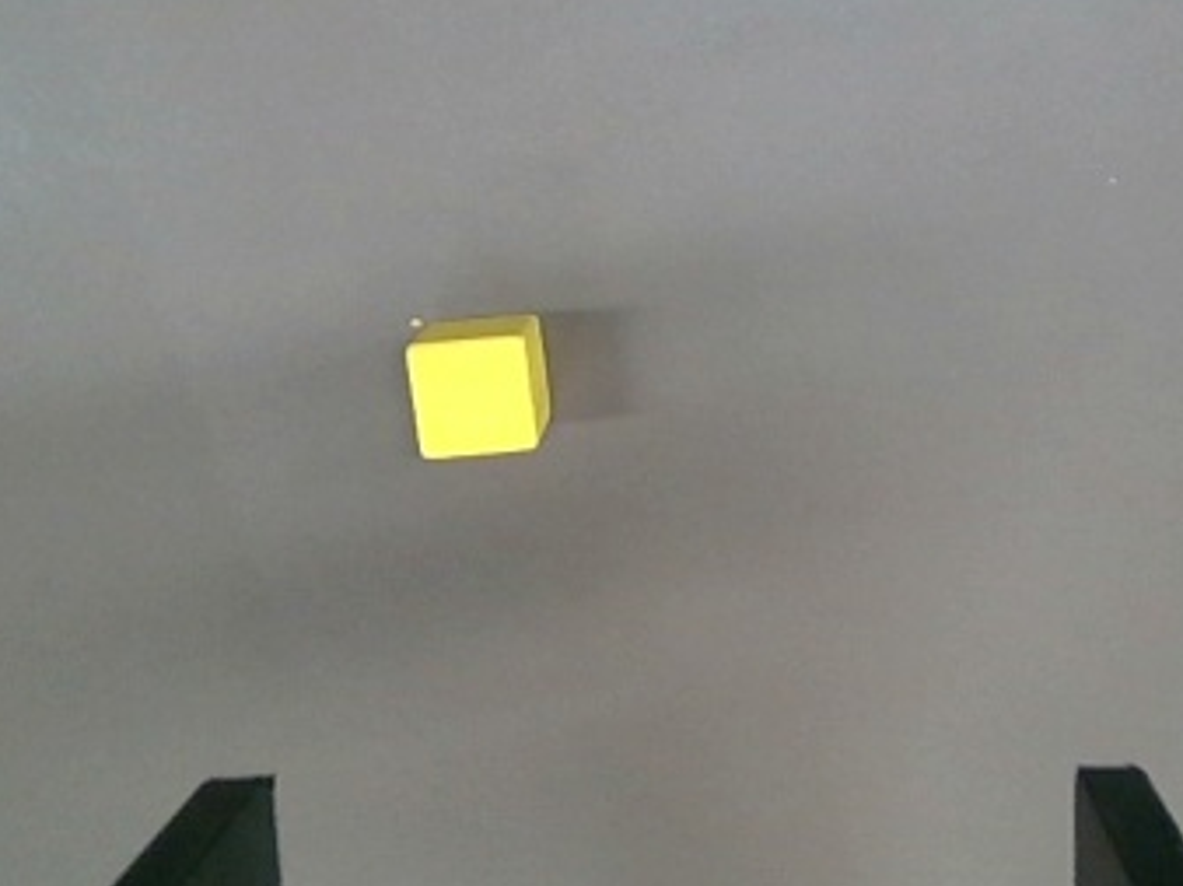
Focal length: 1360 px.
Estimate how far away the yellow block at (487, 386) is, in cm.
54.6
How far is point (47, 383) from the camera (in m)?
0.607
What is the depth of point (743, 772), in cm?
64.0
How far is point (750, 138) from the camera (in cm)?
58.2
